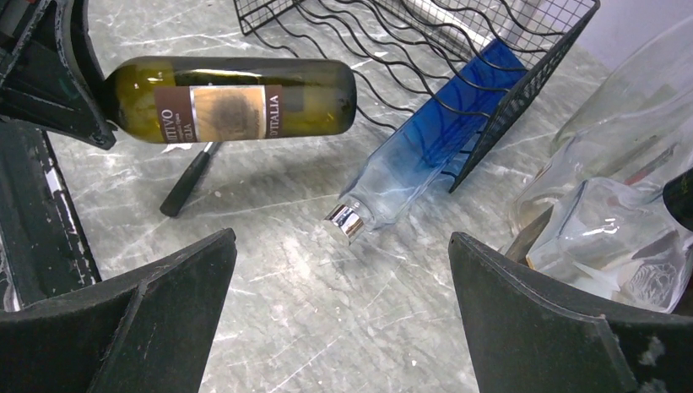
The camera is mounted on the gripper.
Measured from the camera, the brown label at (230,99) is 30.7 centimetres away.
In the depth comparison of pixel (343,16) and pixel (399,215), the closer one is pixel (399,215).
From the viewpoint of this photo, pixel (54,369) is 6.3 centimetres away.
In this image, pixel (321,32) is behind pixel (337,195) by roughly 11.9 centimetres.
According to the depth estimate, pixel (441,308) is 36.3 centimetres from the camera.
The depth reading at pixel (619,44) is 50.9 centimetres.
